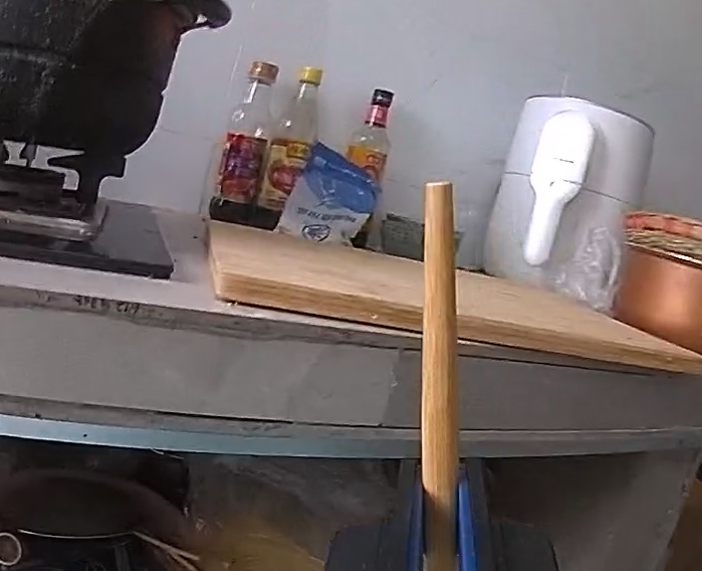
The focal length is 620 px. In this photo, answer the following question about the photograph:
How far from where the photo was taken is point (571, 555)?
2.323ft

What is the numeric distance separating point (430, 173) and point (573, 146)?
28.1 centimetres

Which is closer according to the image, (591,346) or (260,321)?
(260,321)

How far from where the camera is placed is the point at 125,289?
14.57 inches

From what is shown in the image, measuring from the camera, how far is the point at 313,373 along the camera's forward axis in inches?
15.73

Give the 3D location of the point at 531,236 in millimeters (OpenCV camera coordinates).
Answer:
(252, -70, 838)

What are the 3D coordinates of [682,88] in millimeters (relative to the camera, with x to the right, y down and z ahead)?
(736, -464, 1211)

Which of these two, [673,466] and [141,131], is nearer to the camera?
[141,131]

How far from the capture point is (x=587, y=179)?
0.820 meters

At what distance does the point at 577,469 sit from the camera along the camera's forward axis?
729mm

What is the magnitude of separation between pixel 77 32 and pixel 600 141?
27.42 inches

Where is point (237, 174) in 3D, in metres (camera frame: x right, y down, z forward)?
(-0.165, -0.159, 0.871)

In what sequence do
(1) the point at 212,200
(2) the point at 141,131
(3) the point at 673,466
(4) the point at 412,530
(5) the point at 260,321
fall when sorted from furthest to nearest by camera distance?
(1) the point at 212,200 > (3) the point at 673,466 > (2) the point at 141,131 > (5) the point at 260,321 > (4) the point at 412,530

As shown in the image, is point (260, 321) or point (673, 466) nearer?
point (260, 321)

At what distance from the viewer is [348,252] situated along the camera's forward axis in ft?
2.161

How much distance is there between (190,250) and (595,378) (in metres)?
0.371

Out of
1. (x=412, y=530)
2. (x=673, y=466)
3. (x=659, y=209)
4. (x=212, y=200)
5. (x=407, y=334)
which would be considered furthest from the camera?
(x=659, y=209)

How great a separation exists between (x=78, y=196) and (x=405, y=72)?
59.0 cm

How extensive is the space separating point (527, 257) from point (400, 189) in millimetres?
268

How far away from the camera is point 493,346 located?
0.449 meters

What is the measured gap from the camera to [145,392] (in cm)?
36.0

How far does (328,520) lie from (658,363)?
35.7 centimetres

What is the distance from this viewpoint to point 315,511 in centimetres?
58.8
